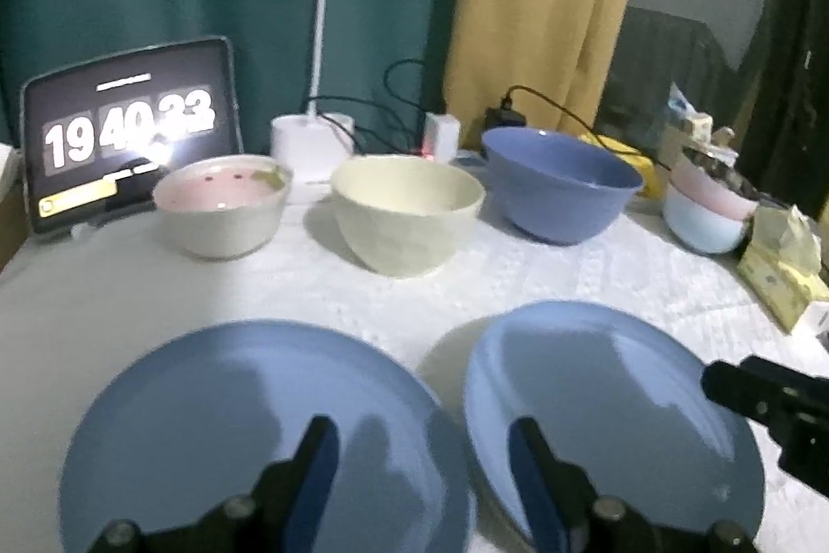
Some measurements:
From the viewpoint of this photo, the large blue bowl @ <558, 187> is 321mm away.
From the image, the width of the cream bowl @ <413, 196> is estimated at 102mm.
